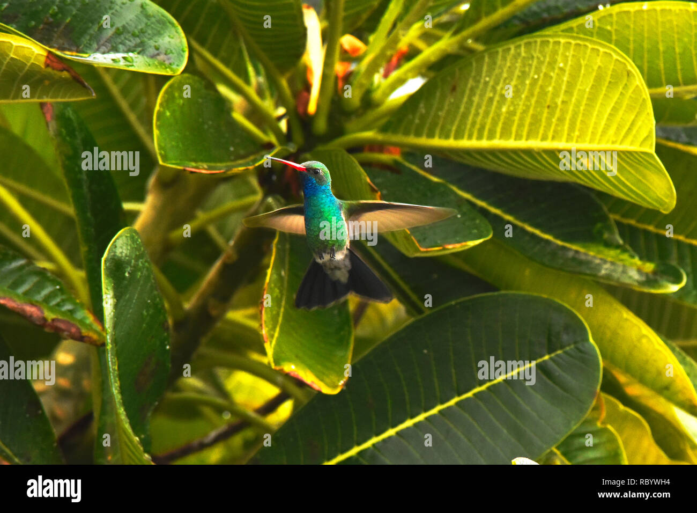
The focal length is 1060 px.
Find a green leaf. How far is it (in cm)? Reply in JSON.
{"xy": [454, 391], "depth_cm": 61.3}
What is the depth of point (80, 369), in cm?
70.8
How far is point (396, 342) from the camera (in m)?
0.623
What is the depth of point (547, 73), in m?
0.565
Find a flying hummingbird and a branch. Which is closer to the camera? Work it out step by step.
Flying hummingbird: pixel (338, 236), depth ~ 57.1 cm
Branch: pixel (219, 433), depth ~ 78.3 cm
Comparison: 57.1 < 78.3
Answer: flying hummingbird
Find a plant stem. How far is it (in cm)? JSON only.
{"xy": [217, 292], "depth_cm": 66.9}
